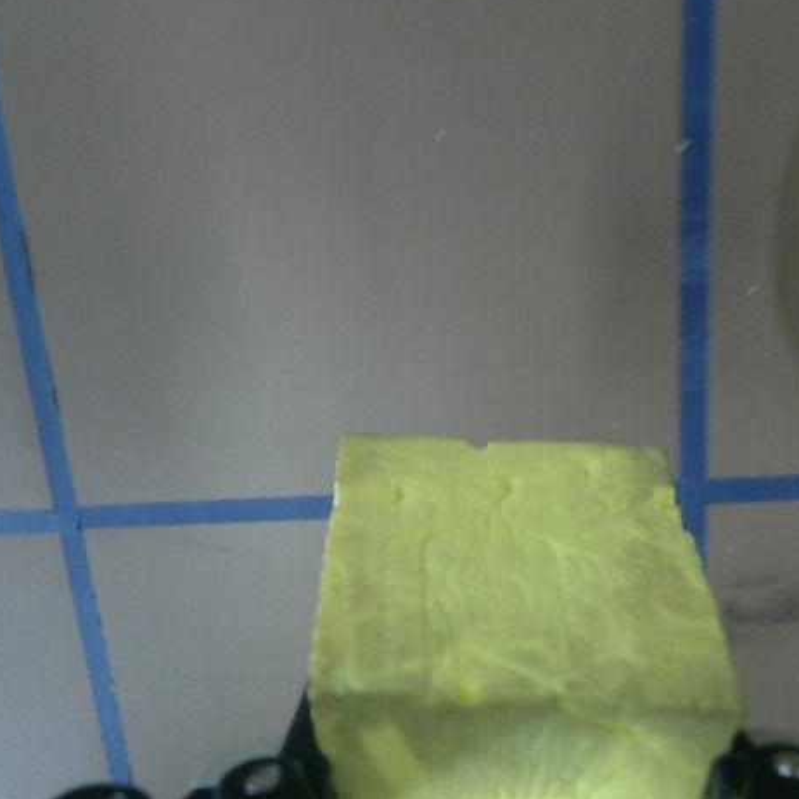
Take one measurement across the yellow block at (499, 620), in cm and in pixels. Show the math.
Physical size ≈ 6.1 cm
Edge pixels: (315, 620), (718, 620)
Size in pixels = 718 - 315 = 403 px
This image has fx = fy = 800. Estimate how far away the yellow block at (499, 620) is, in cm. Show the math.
Distance = focal length × physical size / size in pixels = 800 × 6.1 / 403 = 12.1 cm
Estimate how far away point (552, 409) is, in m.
0.289
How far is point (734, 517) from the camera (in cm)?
29.3
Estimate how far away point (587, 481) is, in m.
0.147
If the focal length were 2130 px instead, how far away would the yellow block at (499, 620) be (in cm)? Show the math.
Distance = focal length × physical size / size in pixels = 2130 × 6.1 / 403 = 32.2 cm
